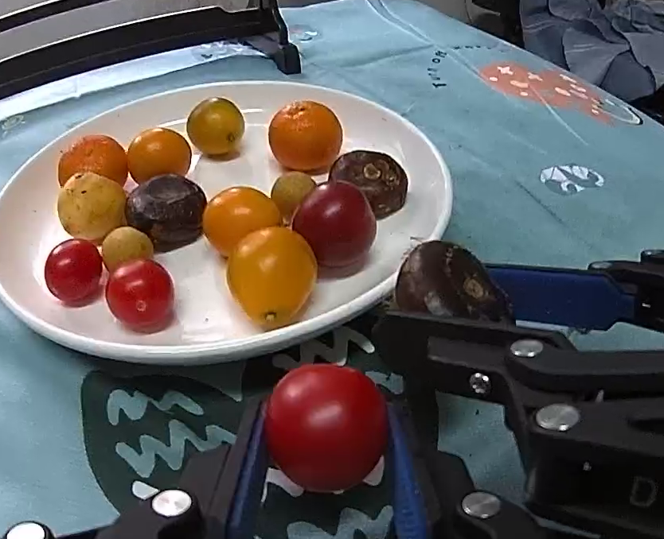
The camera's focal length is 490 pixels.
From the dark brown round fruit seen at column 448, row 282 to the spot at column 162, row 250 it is 0.163 meters.
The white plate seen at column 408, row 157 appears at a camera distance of 0.287 meters.
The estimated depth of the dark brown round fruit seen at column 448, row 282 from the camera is 0.134 meters.
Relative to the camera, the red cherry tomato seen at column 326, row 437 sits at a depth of 0.103 meters.
